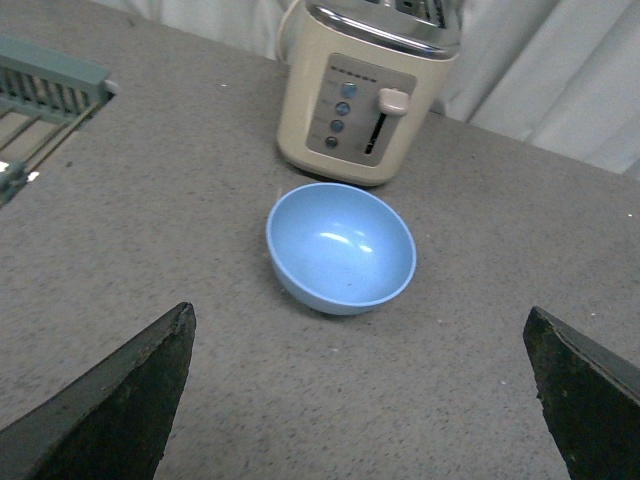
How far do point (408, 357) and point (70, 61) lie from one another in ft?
1.751

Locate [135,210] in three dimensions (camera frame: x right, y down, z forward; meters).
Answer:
(-0.179, -0.034, 0.386)

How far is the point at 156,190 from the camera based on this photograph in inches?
16.08

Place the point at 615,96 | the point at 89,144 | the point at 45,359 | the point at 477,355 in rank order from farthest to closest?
the point at 615,96
the point at 89,144
the point at 477,355
the point at 45,359

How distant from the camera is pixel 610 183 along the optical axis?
2.116 feet

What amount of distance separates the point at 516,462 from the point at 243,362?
0.236 meters

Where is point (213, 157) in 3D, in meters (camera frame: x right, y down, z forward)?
(-0.122, -0.101, 0.458)

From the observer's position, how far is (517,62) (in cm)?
55.5

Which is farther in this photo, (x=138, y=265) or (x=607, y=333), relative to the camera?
(x=607, y=333)

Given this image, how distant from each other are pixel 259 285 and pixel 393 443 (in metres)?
0.173

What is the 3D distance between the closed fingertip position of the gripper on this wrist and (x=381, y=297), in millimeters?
256

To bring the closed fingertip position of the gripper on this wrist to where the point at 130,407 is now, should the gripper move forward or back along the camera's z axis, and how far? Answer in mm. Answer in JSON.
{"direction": "back", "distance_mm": 30}

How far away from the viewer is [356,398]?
324 mm

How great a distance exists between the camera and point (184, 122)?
486mm

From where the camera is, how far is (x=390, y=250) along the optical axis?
38.6 centimetres

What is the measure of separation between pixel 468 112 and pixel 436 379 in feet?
1.514

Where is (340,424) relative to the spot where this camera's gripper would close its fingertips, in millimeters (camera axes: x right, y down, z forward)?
(6, 120, 206)

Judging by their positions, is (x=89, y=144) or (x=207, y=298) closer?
(x=207, y=298)

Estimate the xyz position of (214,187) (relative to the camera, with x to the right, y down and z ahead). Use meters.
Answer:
(-0.113, -0.063, 0.429)

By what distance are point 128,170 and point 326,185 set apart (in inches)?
8.28

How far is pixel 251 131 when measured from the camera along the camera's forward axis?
50.4 centimetres

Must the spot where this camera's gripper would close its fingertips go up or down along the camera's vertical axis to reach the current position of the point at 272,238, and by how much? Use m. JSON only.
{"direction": "up", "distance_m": 0.025}

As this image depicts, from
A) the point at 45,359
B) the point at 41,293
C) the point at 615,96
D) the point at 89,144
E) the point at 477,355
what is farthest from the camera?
the point at 615,96

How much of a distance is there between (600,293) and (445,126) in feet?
1.054

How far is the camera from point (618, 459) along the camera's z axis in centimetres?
7.3

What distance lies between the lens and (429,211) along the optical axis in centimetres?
49.2
